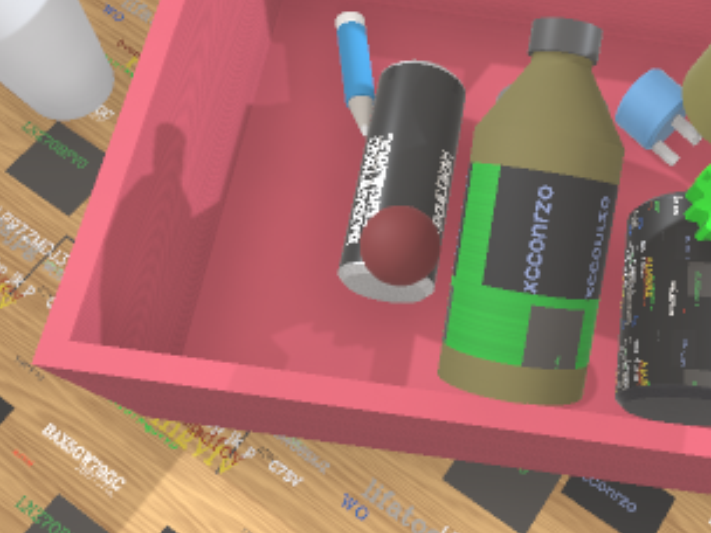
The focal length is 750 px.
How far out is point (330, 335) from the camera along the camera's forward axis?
1.432 feet

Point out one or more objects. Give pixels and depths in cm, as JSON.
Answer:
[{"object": "can", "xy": [405, 164], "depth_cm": 41.1}, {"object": "ball", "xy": [401, 246], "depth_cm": 35.4}]

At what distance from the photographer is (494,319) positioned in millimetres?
295

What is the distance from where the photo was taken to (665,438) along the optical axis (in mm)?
282

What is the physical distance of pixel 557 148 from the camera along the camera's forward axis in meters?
0.283

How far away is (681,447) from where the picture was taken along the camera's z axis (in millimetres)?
280

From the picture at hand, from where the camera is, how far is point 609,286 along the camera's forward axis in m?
0.427
